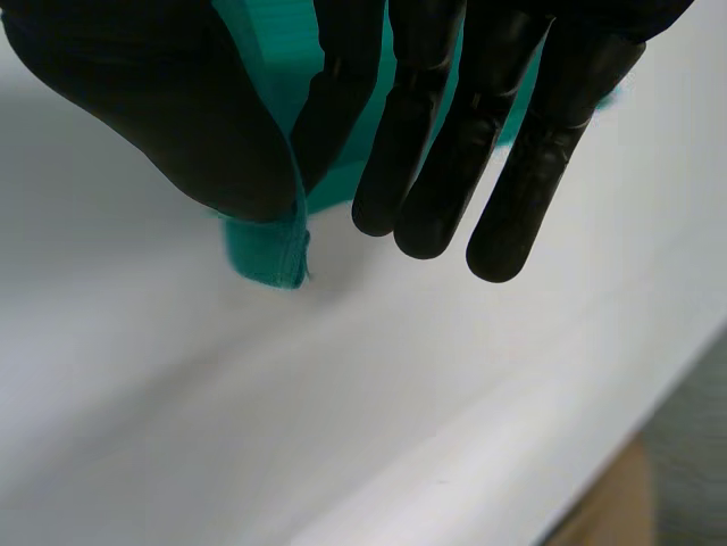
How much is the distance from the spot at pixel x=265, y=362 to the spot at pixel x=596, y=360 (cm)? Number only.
28.2

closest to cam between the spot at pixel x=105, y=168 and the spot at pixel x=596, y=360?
spot at pixel x=105, y=168

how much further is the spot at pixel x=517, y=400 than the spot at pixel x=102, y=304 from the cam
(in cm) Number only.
13.7

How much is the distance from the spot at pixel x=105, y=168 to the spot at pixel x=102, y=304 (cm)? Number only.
5.4

